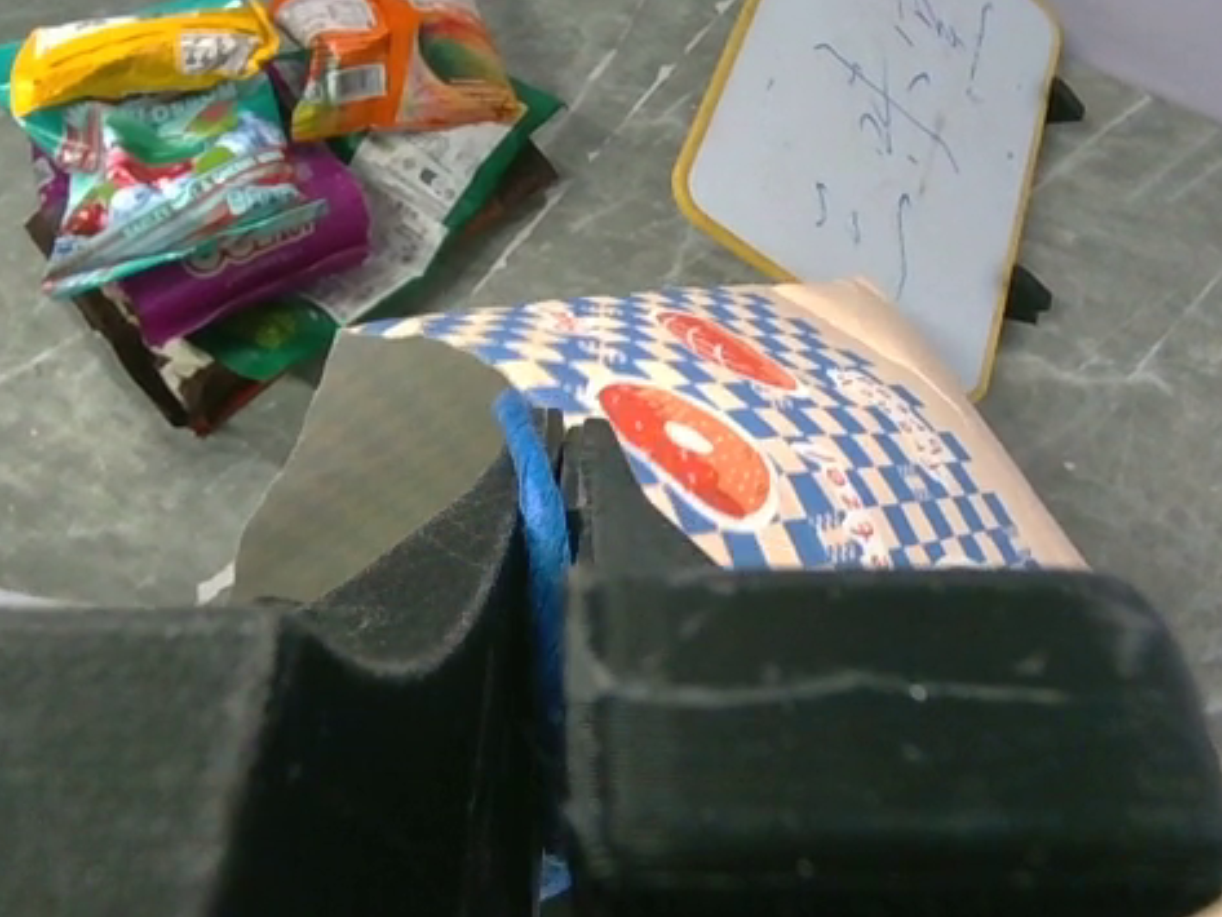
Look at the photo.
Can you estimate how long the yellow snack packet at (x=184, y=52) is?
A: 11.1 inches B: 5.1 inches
B
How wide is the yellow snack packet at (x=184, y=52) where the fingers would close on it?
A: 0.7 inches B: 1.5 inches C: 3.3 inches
B
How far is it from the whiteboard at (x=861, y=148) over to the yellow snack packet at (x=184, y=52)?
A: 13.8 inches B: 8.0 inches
A
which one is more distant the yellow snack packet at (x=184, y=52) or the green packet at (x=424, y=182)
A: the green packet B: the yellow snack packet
A
